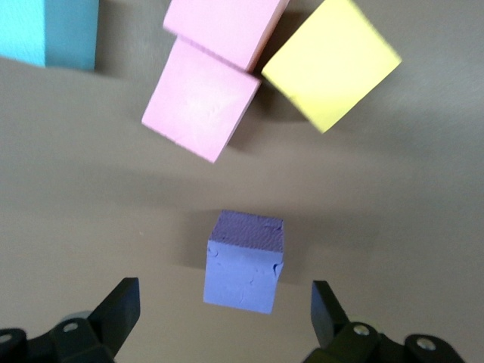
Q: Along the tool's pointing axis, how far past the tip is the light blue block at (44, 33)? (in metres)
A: Approximately 0.041 m
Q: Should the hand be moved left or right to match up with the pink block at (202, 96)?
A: Left
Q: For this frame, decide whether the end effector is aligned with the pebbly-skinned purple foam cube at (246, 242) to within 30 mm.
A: Yep
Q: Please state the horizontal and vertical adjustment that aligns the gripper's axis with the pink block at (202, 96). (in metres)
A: Left: 0.018 m, up: 0.118 m
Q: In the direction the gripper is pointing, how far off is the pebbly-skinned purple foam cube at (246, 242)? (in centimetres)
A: Approximately 7.7 cm
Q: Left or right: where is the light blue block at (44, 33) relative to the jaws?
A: Left
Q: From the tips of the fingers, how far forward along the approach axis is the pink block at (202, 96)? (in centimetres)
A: Approximately 4.3 cm
